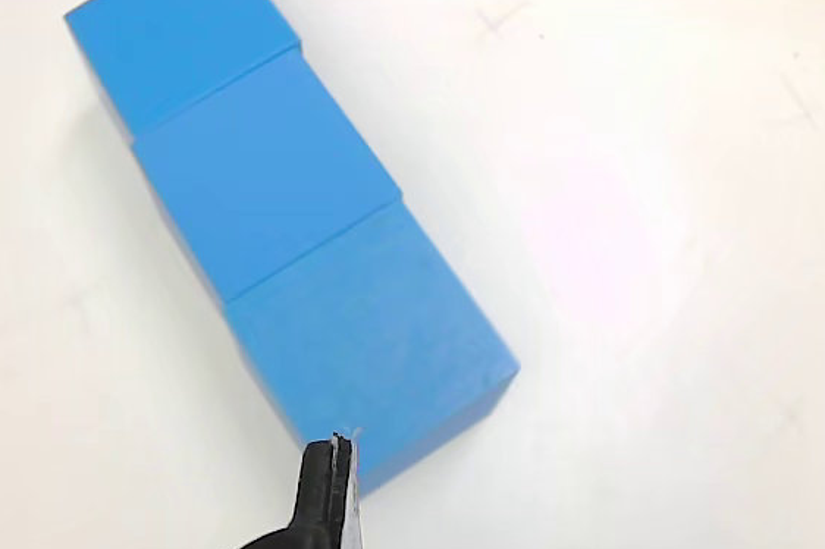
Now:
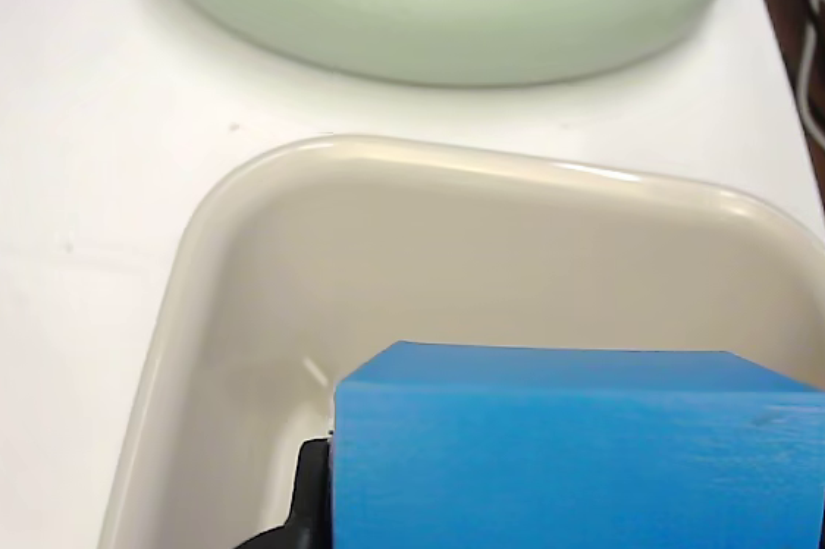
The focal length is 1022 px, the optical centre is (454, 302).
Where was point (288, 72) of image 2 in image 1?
out of view
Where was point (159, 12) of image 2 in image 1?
out of view
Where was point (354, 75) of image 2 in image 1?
out of view
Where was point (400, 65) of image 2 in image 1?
out of view
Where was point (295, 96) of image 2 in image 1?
out of view
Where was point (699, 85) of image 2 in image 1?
out of view
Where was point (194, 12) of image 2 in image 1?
out of view
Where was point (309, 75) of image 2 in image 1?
out of view
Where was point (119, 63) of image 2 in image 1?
out of view
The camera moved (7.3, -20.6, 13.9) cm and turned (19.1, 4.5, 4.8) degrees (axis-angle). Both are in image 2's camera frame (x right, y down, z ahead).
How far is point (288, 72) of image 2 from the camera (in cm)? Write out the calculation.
Match in image 1: out of view, so can't triangulate
Estimated depth ~ 31.5 cm
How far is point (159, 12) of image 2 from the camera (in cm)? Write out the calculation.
Match in image 1: out of view, so can't triangulate
Estimated depth ~ 32.8 cm
